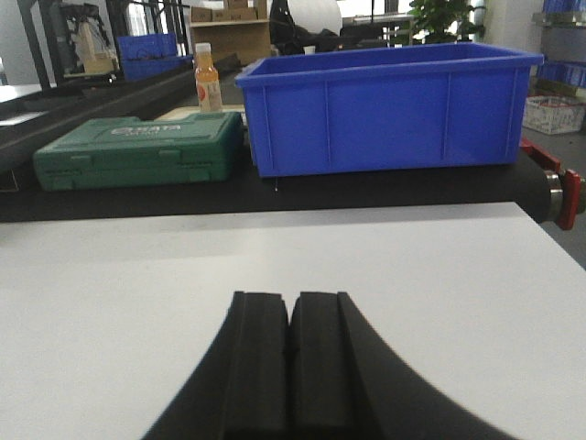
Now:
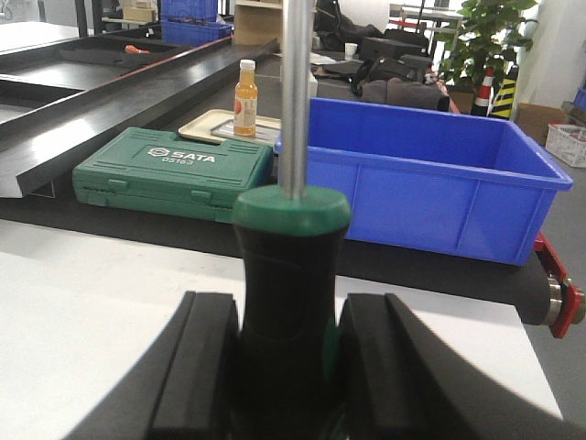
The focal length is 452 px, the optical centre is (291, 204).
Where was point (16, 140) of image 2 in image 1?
out of view
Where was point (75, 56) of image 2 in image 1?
[39, 105]
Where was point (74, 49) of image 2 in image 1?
[37, 99]
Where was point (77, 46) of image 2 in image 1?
[40, 96]
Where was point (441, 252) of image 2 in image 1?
[429, 166]
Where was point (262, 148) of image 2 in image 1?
[229, 113]
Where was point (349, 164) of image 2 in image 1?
[315, 87]
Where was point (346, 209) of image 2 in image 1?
moved
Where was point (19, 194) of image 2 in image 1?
out of view
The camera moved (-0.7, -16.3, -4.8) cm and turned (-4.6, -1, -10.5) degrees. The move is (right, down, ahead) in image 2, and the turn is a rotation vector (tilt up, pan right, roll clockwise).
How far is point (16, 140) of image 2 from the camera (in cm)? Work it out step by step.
Same point in image 1: out of view, so can't triangulate
Depth by eye ~ 106.5 cm
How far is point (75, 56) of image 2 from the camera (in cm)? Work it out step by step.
Same point in image 1: (39, 105)
Lens distortion: small
Corrected for the turn = (39, 105) rotated by (4.6, 1, 10.5) degrees = (69, 23)
Shift in y = 23 - 56 = -33 px
Pixels from centre = 23 - 204 = -181 px
Depth = (focal length * move down - pixels from centre * move ahead) / shift = (452 * (-16.3) - (-181) * (-4.8)) / (-33) = (-7367.6 - 868.8) / (-33) = -8236.4 / (-33) = 249.6 cm
